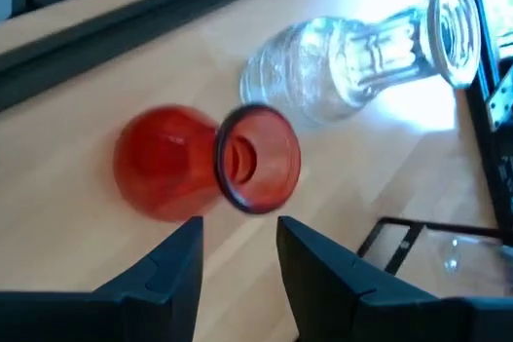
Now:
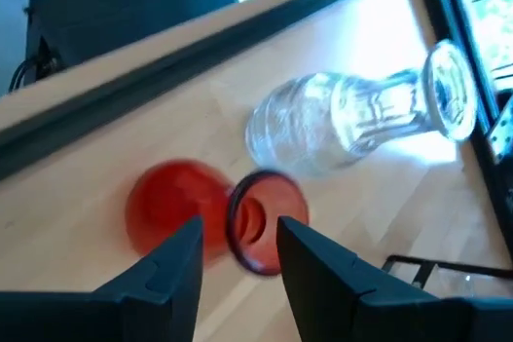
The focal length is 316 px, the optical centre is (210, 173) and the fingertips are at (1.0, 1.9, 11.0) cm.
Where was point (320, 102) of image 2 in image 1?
[318, 49]
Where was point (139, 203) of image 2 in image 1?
[127, 151]
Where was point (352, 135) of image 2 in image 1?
[350, 83]
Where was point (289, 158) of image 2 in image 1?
[284, 109]
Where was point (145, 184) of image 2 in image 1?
[133, 132]
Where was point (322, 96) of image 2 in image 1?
[320, 43]
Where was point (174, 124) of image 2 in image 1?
[164, 71]
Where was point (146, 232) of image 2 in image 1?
[135, 182]
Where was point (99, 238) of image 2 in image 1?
[88, 187]
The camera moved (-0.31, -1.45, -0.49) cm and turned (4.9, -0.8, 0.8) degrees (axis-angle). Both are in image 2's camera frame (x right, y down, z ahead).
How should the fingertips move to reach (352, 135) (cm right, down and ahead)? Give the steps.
Match in image 1: (350, 83)
Lens distortion: small
With the camera's turn undone = (350, 83) rotated by (-4.9, 0.8, -0.8) degrees = (351, 109)
Shift in y = 109 - 135 = -26 px
Pixels from centre = 109 - 173 = -64 px
Depth = (focal length · move down - pixels from centre · move ahead) / shift = (316 · (-1.45) - (-64) · (-0.49)) / (-26) = (-458.2 - 31.36) / (-26) = -489.56 / (-26) = 18.8 cm
Right of the camera = (x - centre x) · depth / focal length = (352 - 210) · 18.8 / 316 = 8.4 cm
Down from the camera = (y - centre y) · depth / focal length = (135 - 173) · 18.8 / 316 = -2.3 cm
From the fingertips = (right, down, depth) - fingertips = (8.4, -2.3, 18.8) - (1.0, 1.9, 11.0) = (7.4, -4.2, 7.8) cm
Is that point where the fingertips would close? no
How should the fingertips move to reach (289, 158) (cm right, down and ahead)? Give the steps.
Match in image 1: (284, 109)
Lens distortion: small
With the camera's turn undone = (284, 109) rotated by (-4.9, 0.8, -0.8) degrees = (287, 136)
Shift in y = 136 - 158 = -22 px
Pixels from centre = 136 - 173 = -37 px
Depth = (focal length · move down - pixels from centre · move ahead) / shift = (316 · (-1.45) - (-37) · (-0.49)) / (-22) = (-458.2 - 18.13) / (-22) = -476.33 / (-22) = 21.7 cm
Right of the camera = (x - centre x) · depth / focal length = (289 - 210) · 21.7 / 316 = 5.4 cm
Down from the camera = (y - centre y) · depth / focal length = (158 - 173) · 21.7 / 316 = -1.0 cm
From the fingertips = (right, down, depth) - fingertips = (5.4, -1.0, 21.7) - (1.0, 1.9, 11.0) = (4.4, -2.9, 10.7) cm
Is that point where the fingertips would close? no
